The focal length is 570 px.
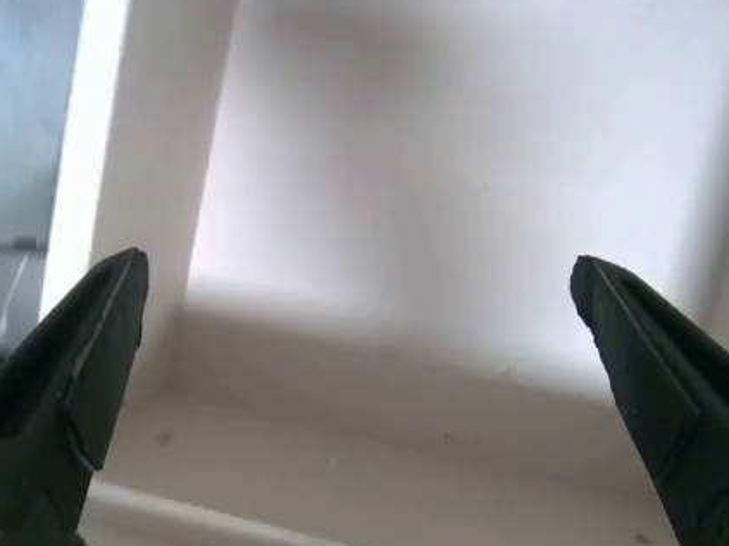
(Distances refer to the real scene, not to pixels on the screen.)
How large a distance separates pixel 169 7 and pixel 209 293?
0.566 feet

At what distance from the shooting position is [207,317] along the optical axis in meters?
0.365

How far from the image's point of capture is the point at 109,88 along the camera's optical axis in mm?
231

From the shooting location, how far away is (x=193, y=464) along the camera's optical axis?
0.278 metres

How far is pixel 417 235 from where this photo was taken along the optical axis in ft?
1.223

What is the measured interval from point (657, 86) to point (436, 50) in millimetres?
134

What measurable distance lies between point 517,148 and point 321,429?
0.728ft

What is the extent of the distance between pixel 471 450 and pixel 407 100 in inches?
9.17

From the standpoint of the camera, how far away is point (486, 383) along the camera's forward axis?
0.376 metres

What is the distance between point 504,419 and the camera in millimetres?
377

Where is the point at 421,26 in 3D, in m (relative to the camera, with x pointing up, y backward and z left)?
(0.150, -0.349, -0.034)

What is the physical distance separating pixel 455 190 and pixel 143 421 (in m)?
0.237

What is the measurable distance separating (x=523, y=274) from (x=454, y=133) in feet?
0.334

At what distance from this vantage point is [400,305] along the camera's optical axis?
1.223 ft

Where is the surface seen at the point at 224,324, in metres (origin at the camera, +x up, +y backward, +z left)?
(-0.035, -0.367, 0.093)

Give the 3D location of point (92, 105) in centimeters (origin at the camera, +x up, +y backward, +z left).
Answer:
(7.0, -22.9, 11.4)

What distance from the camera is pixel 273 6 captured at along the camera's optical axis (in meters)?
0.343

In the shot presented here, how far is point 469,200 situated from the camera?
14.62 inches
